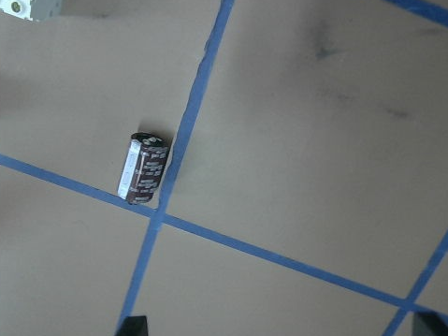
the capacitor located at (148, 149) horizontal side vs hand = Left
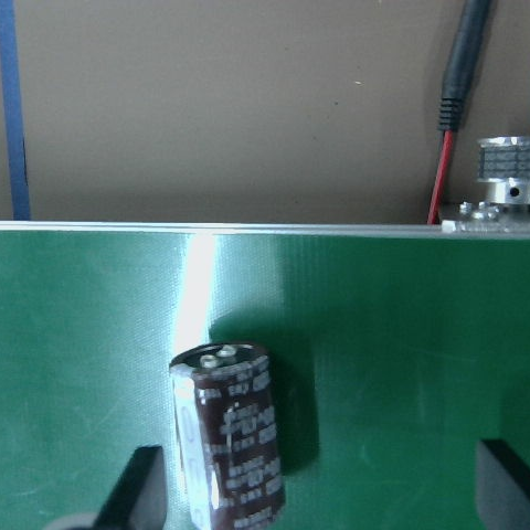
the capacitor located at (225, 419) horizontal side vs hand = Left
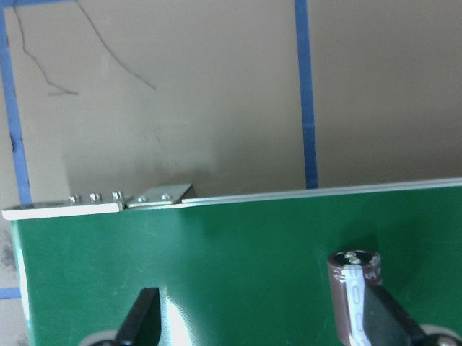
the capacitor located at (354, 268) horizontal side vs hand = Right
